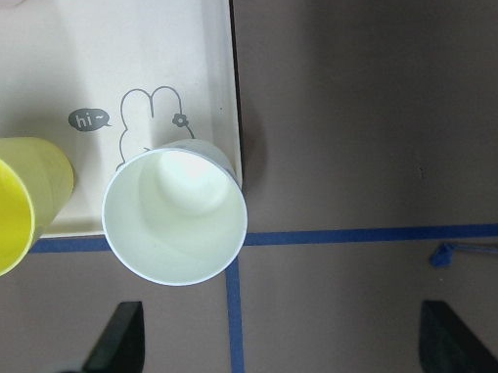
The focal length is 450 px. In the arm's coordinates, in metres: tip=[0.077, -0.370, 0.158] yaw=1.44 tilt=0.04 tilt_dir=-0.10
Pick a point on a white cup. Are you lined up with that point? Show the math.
White cup: pixel (175, 219)
Where the gripper would land: (269, 190)
Error right in the image ≈ -0.066 m
Error up in the image ≈ -0.015 m
Image right, in the arm's axes = (cos(yaw), sin(yaw)) = (cos(1.44), sin(1.44)) = (0.130, 0.991)
Image up, in the arm's axes = (-sin(yaw), cos(yaw)) = (-0.991, 0.130)
Move = error right · image right + error up · image up = -0.066 · (0.130, 0.991) + (-0.015) · (-0.991, 0.130) = (0.006, -0.067) m
New position = tip + move = (0.077, -0.370) + (0.006, -0.067) = (0.083, -0.437) m
Distance to move = √(0.006² + (-0.067)²) = 0.067 m
Lined up (within 0.02 m)? 0.067 ≥ 0.02, so no
